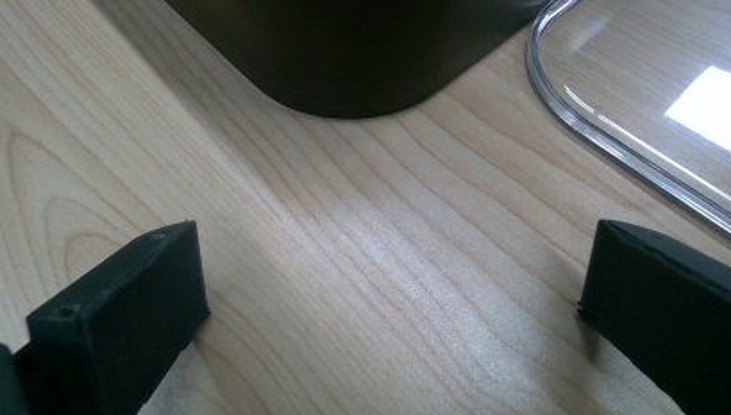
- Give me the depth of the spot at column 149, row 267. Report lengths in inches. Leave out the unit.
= 2.6
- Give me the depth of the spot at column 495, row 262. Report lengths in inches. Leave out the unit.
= 4.0
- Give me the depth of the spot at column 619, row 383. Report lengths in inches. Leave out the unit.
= 3.5
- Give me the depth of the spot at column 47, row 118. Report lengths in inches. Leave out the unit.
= 4.8
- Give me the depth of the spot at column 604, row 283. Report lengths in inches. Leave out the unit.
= 3.0
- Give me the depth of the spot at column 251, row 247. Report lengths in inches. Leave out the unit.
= 4.0
